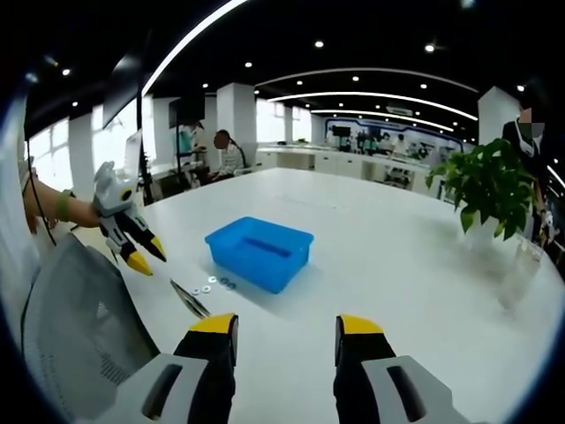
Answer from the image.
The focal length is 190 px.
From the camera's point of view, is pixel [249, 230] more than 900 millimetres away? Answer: nope
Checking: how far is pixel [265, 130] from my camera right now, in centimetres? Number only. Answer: 521.6
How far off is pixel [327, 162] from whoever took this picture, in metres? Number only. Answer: 2.739
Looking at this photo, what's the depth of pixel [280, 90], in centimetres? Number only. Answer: 430.7
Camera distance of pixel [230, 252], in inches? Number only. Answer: 11.4
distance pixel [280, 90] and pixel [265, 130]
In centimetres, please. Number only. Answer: 137.8
